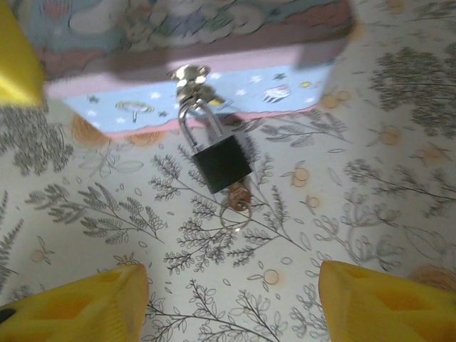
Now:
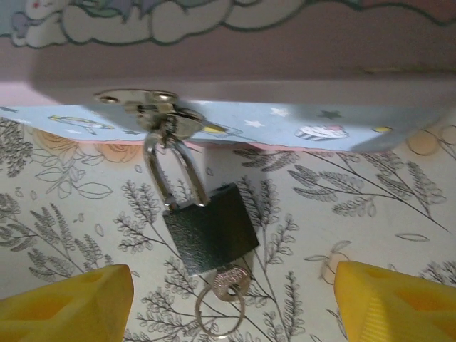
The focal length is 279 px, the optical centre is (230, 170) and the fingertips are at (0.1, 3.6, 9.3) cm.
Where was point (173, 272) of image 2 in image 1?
[198, 205]
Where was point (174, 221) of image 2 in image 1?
[200, 157]
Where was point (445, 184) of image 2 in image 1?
[347, 120]
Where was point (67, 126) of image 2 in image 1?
[121, 114]
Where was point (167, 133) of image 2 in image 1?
[196, 101]
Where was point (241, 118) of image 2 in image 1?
[234, 88]
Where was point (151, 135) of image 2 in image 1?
[182, 104]
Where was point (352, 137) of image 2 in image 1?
[292, 94]
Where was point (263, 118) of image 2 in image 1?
[246, 86]
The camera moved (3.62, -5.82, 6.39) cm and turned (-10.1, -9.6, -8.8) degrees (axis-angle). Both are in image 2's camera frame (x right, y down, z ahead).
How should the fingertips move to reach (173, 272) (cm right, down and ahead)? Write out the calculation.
In image 1: (198, 205)
Lens distortion: small
With the camera's turn undone = (198, 205) rotated by (10.1, 9.6, 8.8) degrees = (244, 154)
Parallax in y = 154 - 272 = -118 px
Pixels from centre = 154 - 170 = -16 px
Depth = (focal length * move down - pixels from centre * move ahead) / parallax = (279 * (-5.82) - (-16) * 6.39) / (-118) = (-1623.78 - (-102.24)) / (-118) = -1521.54 / (-118) = 12.9 cm
Right of the camera = (x - centre x) * depth / focal length = (173 - 230) * 12.9 / 279 = -2.6 cm
Down from the camera = (y - centre y) * depth / focal length = (272 - 170) * 12.9 / 279 = 4.7 cm
From the fingertips = (right, down, depth) - fingertips = (-2.6, 4.7, 12.9) - (0.1, 3.6, 9.3) = (-2.7, 1.1, 3.6) cm
Between the fingers? no
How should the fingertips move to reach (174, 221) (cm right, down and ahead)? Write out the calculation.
In image 1: (200, 157)
Lens distortion: small
With the camera's turn undone = (200, 157) rotated by (10.1, 9.6, 8.8) degrees = (253, 106)
Parallax in y = 106 - 221 = -115 px
Pixels from centre = 106 - 170 = -64 px
Depth = (focal length * move down - pixels from centre * move ahead) / parallax = (279 * (-5.82) - (-64) * 6.39) / (-115) = (-1623.78 - (-408.96)) / (-115) = -1214.82 / (-115) = 10.6 cm
Right of the camera = (x - centre x) * depth / focal length = (174 - 230) * 10.6 / 279 = -2.1 cm
Down from the camera = (y - centre y) * depth / focal length = (221 - 170) * 10.6 / 279 = 1.9 cm
From the fingertips = (right, down, depth) - fingertips = (-2.1, 1.9, 10.6) - (0.1, 3.6, 9.3) = (-2.2, -1.7, 1.3) cm
Between the fingers? no
